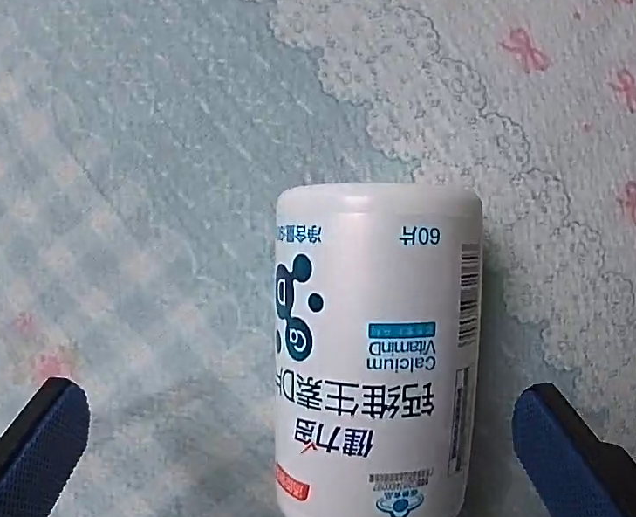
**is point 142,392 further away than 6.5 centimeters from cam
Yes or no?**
yes

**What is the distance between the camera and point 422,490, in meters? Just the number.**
0.109

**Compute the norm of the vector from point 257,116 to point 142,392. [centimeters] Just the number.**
8.5

